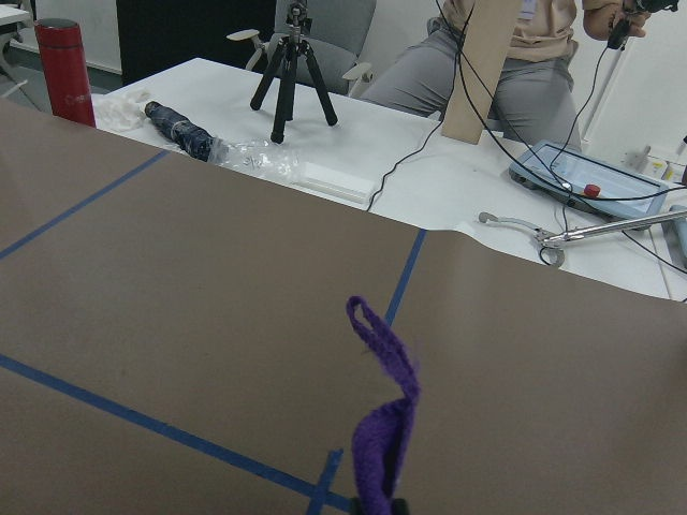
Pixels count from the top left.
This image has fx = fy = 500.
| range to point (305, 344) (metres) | 0.49 |
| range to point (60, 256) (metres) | 0.54 |
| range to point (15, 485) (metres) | 0.35 |
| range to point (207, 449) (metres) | 0.39 |
